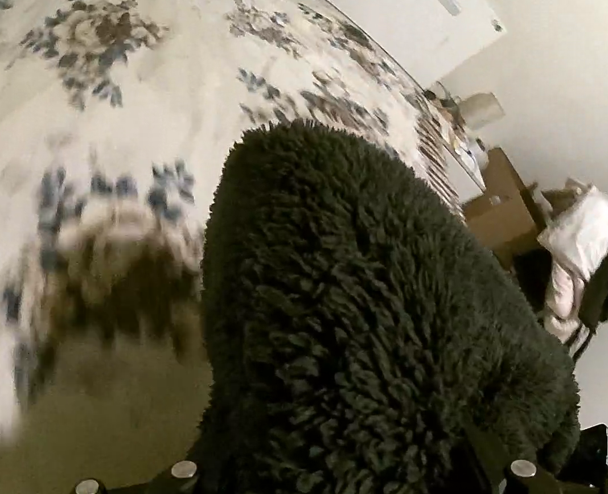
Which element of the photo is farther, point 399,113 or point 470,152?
point 470,152

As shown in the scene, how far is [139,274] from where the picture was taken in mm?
249

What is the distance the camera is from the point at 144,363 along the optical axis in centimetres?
22.2

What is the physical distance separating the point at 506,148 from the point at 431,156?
1.071 meters

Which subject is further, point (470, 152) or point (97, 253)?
point (470, 152)

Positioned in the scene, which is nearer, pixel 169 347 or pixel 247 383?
pixel 247 383

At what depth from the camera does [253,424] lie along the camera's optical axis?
0.251 feet

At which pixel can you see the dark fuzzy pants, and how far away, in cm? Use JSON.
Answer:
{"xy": [365, 333], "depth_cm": 8.4}

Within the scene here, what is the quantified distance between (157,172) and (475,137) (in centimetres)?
157.7

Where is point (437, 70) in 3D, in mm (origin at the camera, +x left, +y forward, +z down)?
(-510, 1223, -749)

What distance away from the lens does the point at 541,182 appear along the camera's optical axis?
67.64 inches

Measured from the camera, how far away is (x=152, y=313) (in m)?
0.244

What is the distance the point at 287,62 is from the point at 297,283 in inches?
22.77

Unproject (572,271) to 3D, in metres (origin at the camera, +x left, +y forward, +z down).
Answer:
(-1.182, 1.204, 0.060)

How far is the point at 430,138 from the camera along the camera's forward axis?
2.993 ft

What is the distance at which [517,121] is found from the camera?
141.8cm

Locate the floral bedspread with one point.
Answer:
(63, 111)

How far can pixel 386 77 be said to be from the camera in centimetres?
90.7

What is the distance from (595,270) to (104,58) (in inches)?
69.16
